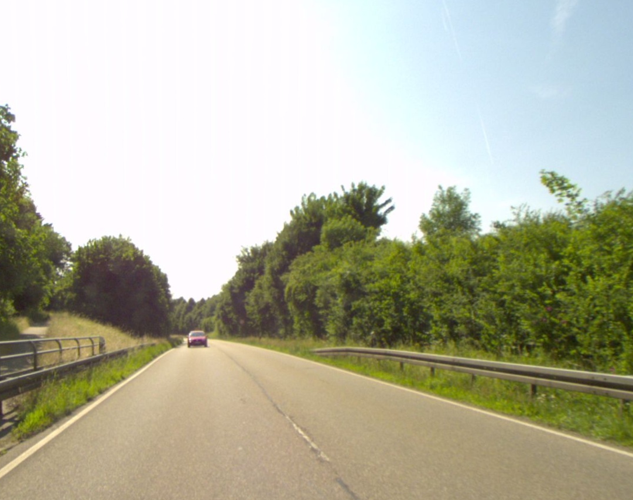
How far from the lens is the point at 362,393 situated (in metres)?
12.7

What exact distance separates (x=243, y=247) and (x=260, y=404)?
63.3 metres

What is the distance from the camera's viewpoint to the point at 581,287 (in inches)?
520

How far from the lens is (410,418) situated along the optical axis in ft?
31.0

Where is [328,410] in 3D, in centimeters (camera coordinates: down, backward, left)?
(306, -1015, -17)

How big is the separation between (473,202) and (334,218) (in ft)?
63.2

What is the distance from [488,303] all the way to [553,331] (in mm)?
2371

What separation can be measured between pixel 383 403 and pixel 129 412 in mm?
5178

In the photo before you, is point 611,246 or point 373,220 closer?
point 611,246

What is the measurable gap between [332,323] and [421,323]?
722cm

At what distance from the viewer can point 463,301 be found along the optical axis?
17673 millimetres

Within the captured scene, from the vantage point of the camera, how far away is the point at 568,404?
9546 millimetres

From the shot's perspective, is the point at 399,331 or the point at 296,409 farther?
the point at 399,331

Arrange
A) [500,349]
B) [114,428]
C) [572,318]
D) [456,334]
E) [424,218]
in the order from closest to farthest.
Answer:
[114,428] → [572,318] → [500,349] → [456,334] → [424,218]

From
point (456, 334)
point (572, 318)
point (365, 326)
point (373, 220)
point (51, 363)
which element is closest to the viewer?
point (51, 363)

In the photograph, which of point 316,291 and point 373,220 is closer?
point 316,291

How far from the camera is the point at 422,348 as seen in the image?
20219 mm

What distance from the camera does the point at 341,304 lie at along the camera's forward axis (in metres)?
26.6

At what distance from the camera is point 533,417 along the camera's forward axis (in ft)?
29.5

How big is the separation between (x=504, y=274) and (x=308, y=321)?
22.0m

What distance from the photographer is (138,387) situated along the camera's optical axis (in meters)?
13.6

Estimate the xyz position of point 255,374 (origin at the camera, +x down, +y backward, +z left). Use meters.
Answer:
(4.11, -17.34, 2.11)

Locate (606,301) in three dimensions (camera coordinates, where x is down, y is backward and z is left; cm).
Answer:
(115, -1220, -558)
